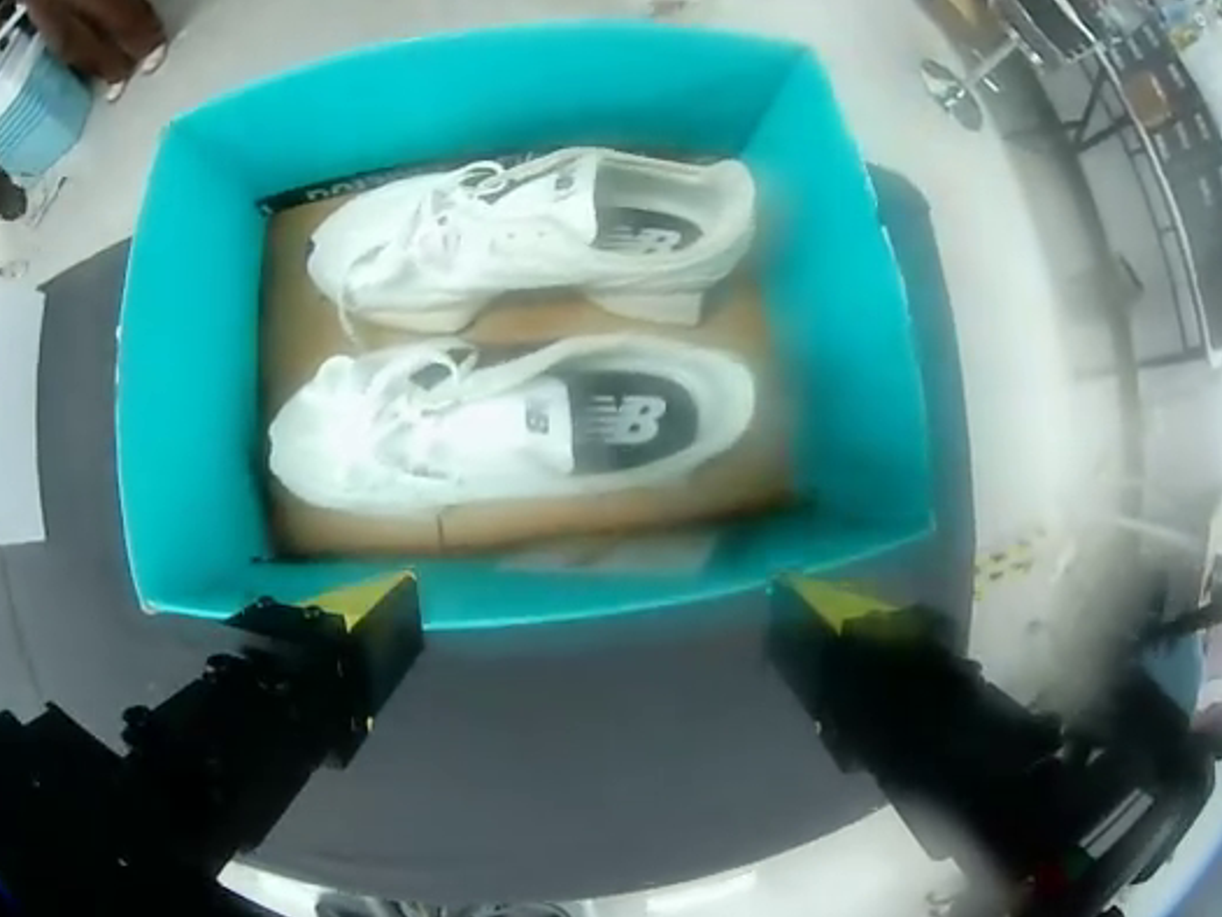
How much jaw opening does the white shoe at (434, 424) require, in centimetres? Approximately 6.9 centimeters.
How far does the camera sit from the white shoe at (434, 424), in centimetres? Approximately 23.8 centimeters.
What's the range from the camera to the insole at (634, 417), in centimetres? Approximately 29.1 centimeters.
